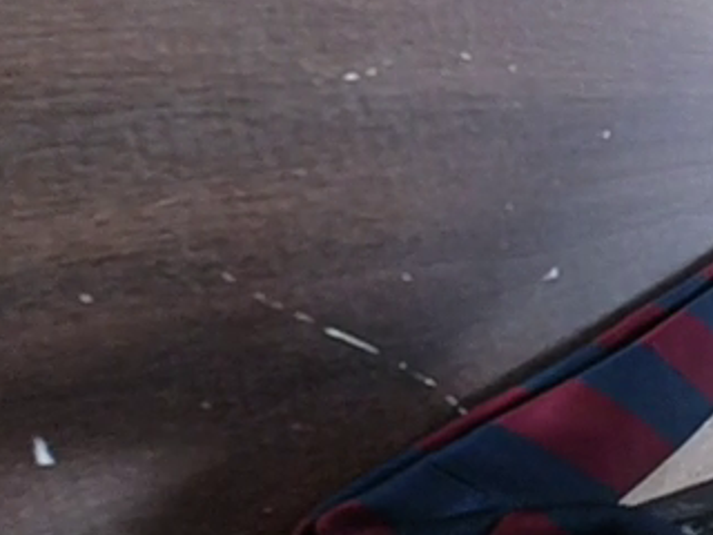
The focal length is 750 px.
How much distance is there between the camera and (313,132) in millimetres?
139

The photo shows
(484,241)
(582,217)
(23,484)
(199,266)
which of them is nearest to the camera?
(23,484)

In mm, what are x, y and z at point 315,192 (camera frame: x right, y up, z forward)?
(-8, 14, 138)

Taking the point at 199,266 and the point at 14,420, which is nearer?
the point at 14,420

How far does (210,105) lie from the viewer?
0.414 ft

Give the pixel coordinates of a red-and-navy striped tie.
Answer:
[658,382]

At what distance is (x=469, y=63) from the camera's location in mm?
165

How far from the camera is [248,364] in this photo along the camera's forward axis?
12.7 cm

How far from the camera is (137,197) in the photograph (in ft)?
0.384

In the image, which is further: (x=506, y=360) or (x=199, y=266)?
(x=506, y=360)

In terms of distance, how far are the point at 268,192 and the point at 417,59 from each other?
0.049m

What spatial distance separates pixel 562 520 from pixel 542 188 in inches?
3.81

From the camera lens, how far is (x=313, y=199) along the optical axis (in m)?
0.137

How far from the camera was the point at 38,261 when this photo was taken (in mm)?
107

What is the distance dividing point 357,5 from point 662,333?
0.121 metres

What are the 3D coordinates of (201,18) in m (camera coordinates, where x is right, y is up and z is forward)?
(-0.028, 0.043, 0.126)

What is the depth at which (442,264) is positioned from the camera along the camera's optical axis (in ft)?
0.509

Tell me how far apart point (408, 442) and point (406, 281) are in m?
0.032
